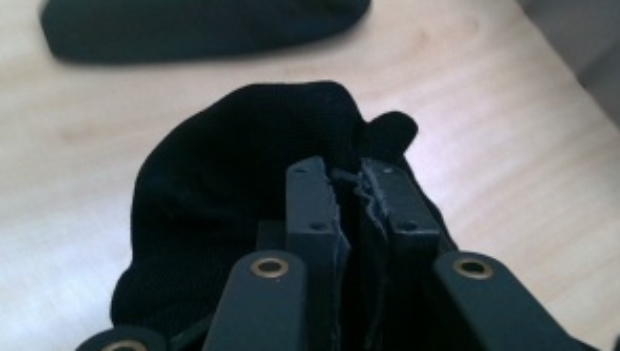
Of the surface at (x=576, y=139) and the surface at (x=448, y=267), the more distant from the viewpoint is the surface at (x=576, y=139).
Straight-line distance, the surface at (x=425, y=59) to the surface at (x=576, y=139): 10.6 cm.
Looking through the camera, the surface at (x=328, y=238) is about 7.9 cm away.
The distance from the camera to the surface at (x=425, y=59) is 28.1 cm.
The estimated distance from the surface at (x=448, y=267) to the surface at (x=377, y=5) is 24.9 cm.
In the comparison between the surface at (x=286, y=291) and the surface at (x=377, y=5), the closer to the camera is the surface at (x=286, y=291).
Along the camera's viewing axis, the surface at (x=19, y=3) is 22.9 cm out.
